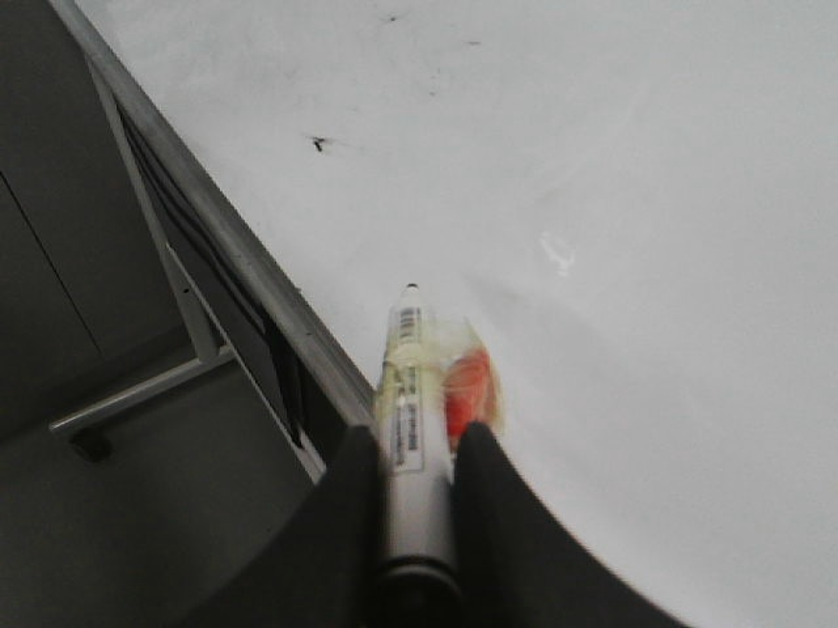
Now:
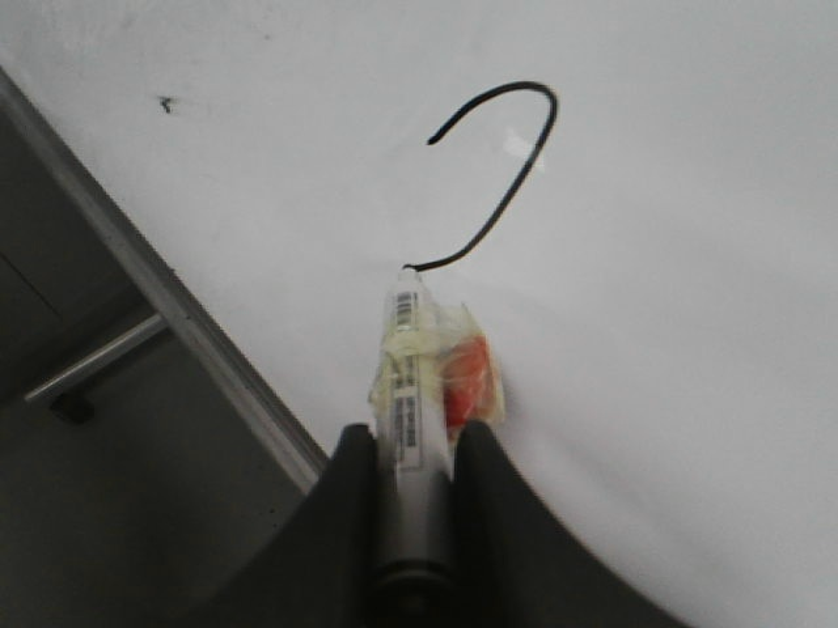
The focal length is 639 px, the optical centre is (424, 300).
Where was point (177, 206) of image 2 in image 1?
[314, 232]
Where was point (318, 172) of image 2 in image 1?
[465, 211]
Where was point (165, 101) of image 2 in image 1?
[318, 141]
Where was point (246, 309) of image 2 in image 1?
[372, 330]
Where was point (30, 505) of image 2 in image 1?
[32, 538]
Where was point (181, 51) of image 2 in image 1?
[340, 100]
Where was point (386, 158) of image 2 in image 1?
[537, 204]
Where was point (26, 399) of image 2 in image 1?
[51, 429]
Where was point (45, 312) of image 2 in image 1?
[87, 344]
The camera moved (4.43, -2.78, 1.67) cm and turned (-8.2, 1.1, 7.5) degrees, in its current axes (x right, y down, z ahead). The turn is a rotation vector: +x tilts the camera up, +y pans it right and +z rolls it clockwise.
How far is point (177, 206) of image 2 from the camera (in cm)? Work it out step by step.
In image 1: (314, 232)
Lens distortion: small
Corrected for the turn = (314, 232) rotated by (8.2, -1.1, -7.5) degrees = (284, 154)
Parallax in x = 284 - 177 = 107 px
Pixels from centre = 284 - 424 = -140 px
Depth = (focal length * move right - pixels from centre * move ahead) / parallax = (639 * 4.43 - (-140) * 1.67) / 107 = (2830.77 - (-233.8)) / 107 = 3064.57 / 107 = 28.6 cm
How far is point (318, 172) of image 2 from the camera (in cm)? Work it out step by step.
In image 1: (465, 211)
Lens distortion: small
Corrected for the turn = (465, 211) rotated by (8.2, -1.1, -7.5) degrees = (435, 112)
Parallax in x = 435 - 318 = 117 px
Pixels from centre = 435 - 424 = 11 px
Depth = (focal length * move right - pixels from centre * move ahead) / parallax = (639 * 4.43 - 11 * 1.67) / 117 = (2830.77 - 18.37) / 117 = 2812.4 / 117 = 24.0 cm
